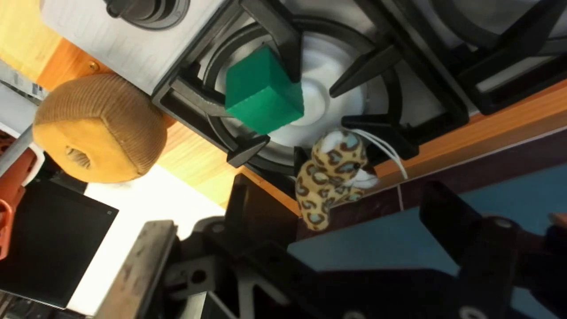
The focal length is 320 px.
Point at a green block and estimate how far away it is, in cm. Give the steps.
Location: (264, 98)
Edges: (240, 61), (282, 126)
Size in the image = sqrt((282 - 240)^2 + (126 - 61)^2) = 77 px
True size ≈ 4.1 cm
Distance = focal length * true size / size in the image = 320 * 4.1 / 77 = 17.0 cm
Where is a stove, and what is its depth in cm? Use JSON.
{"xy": [402, 64], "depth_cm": 16.2}
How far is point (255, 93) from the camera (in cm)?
15.5
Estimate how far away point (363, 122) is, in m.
0.180
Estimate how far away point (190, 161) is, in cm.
28.3
